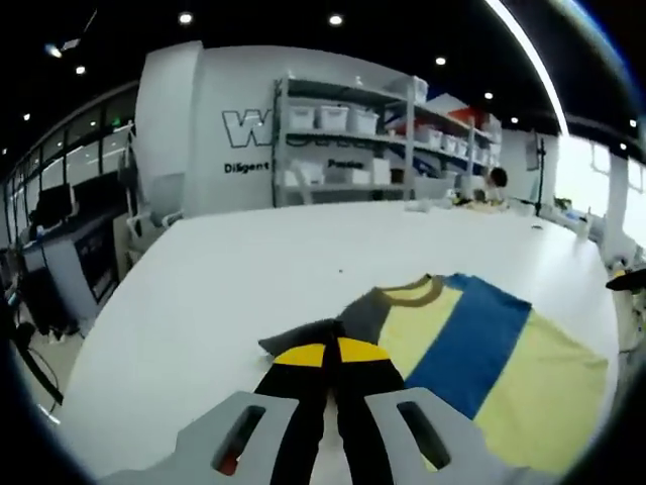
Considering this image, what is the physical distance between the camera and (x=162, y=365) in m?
0.165

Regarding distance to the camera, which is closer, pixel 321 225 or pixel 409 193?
pixel 321 225

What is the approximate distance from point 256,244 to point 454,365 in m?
0.490

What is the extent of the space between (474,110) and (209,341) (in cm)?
560.2

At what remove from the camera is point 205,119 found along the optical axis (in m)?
1.837

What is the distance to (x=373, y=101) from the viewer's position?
2.290m

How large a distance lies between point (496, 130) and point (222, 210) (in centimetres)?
545.3

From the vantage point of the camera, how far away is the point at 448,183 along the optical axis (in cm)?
125.7

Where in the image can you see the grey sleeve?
(313, 336)

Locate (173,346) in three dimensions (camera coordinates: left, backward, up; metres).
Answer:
(0.197, -0.198, -0.133)

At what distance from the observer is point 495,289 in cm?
30.2

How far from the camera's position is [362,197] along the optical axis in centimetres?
283.0

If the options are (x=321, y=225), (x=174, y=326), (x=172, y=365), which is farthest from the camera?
(x=321, y=225)

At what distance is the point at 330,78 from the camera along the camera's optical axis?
2.249m

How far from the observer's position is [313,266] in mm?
421

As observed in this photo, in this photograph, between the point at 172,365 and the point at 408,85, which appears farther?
the point at 408,85

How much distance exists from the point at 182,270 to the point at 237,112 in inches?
91.83

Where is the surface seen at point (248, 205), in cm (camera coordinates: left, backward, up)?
(92.7, -239.5, 42.9)
